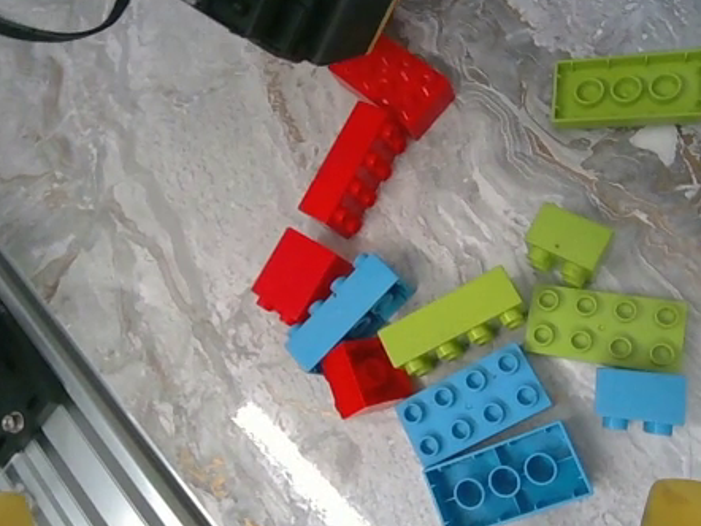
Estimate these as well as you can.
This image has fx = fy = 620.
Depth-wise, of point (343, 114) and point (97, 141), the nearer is point (343, 114).
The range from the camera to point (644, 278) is 28 centimeters.
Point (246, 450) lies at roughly 33 centimeters from the camera.
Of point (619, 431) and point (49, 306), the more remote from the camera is point (49, 306).
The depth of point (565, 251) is 26 centimeters.
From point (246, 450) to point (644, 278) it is 22 centimeters.
